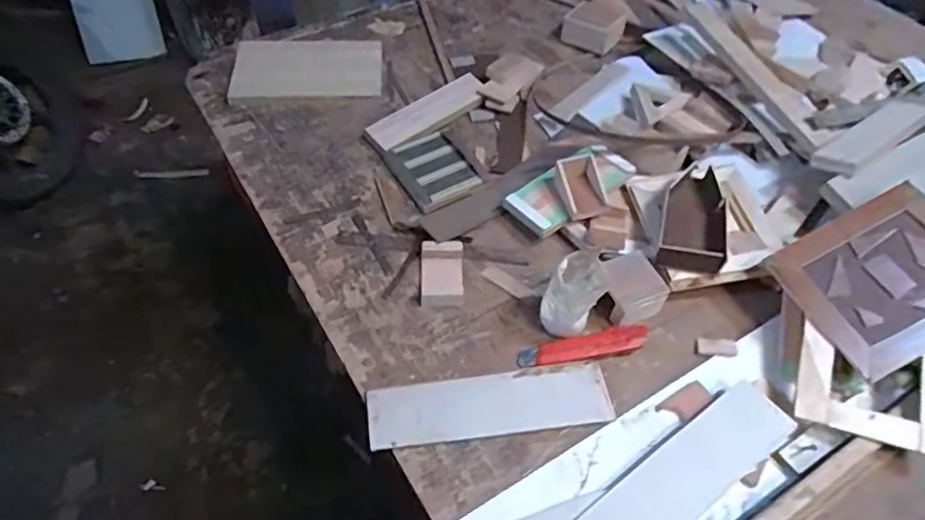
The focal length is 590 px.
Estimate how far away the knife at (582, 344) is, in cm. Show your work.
Opposite edges: (517, 358), (647, 336)
True size across the line of sight ≈ 15.1 cm
Size in pixels = √((647 − 517)² + (358 − 336)²) = 132 px
Depth = focal length × true size ÷ size in pixels = 590 × 15.1 ÷ 132 = 67.5 cm
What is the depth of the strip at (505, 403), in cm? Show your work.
Opposite edges: (367, 422), (608, 390)
True size across the line of sight ≈ 26.3 cm
Size in pixels = √((608 − 367)² + (422 − 390)²) = 243 px
Depth = focal length × true size ÷ size in pixels = 590 × 26.3 ÷ 243 = 63.9 cm
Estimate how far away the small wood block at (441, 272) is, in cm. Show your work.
Opposite edges: (441, 242), (441, 303)
True size across the line of sight ≈ 7.6 cm
Size in pixels = 303 − 242 = 61 px
Depth = focal length × true size ÷ size in pixels = 590 × 7.6 ÷ 61 = 73.5 cm
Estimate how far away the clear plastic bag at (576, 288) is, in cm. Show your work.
Opposite edges: (597, 251), (548, 335)
True size across the line of sight ≈ 11.0 cm
Size in pixels = √((597 − 548)² + (335 − 251)²) = 97 px
Depth = focal length × true size ÷ size in pixels = 590 × 11.0 ÷ 97 = 66.9 cm
